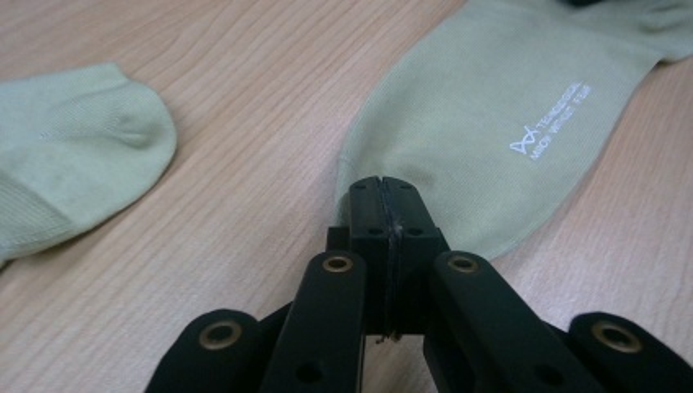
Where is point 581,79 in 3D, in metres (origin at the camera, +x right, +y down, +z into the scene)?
(0.091, -0.046, 0.137)

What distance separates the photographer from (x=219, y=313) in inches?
2.39

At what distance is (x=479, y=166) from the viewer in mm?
106

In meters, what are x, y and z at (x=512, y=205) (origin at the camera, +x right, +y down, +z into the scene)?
(0.052, 0.003, 0.110)

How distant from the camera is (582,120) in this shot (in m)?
0.128

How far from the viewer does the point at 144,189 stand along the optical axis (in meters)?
0.123

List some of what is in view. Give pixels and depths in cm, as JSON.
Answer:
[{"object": "flat sock", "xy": [491, 140], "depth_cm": 11.3}]

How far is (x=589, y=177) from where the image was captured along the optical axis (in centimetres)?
12.0

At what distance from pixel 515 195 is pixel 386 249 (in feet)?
0.207

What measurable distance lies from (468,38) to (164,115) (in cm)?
12.0

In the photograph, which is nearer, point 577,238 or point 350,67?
point 577,238

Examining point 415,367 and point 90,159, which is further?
point 90,159

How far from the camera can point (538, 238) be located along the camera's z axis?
111 millimetres

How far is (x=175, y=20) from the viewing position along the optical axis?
171mm

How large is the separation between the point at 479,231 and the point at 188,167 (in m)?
0.101

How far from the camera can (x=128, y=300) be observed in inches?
4.20

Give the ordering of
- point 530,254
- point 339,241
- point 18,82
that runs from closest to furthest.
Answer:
1. point 339,241
2. point 530,254
3. point 18,82

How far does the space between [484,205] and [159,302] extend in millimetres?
100
